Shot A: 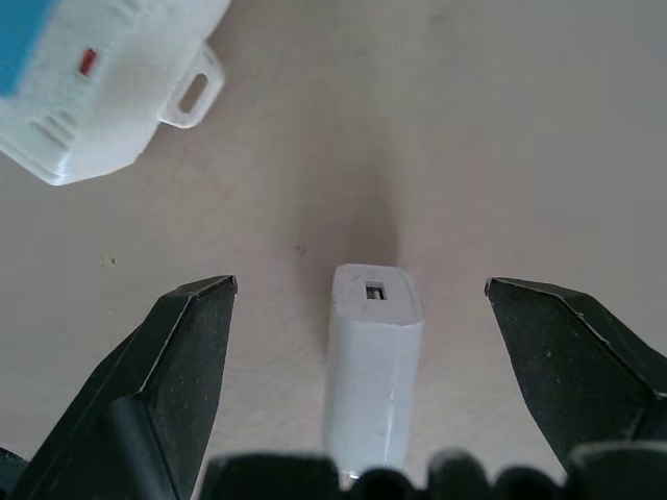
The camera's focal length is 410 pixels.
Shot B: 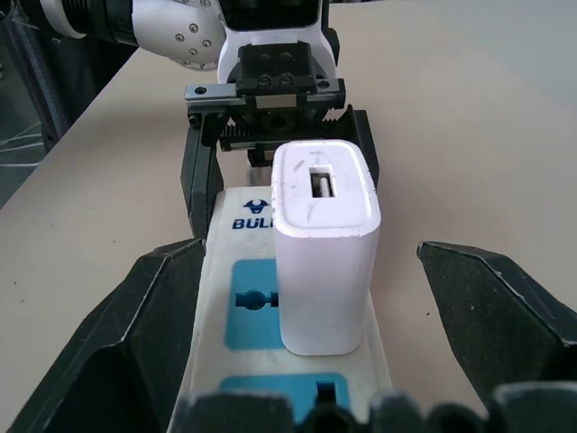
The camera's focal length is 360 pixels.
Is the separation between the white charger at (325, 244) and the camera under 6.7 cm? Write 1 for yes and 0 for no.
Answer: 0
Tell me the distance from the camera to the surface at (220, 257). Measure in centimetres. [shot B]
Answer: 13
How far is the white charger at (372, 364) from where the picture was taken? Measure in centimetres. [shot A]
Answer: 11
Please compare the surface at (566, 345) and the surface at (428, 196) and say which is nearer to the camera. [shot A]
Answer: surface at (566, 345)
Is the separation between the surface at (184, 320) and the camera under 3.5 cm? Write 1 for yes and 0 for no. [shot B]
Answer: 0
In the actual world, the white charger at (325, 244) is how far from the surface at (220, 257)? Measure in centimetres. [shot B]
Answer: 6
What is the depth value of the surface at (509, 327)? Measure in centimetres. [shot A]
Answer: 10
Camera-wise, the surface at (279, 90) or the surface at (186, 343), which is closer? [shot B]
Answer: surface at (186, 343)
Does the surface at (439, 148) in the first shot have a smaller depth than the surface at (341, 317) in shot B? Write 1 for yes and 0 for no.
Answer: 0
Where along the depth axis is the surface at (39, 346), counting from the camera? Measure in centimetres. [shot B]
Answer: 16
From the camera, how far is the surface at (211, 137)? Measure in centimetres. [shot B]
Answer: 19
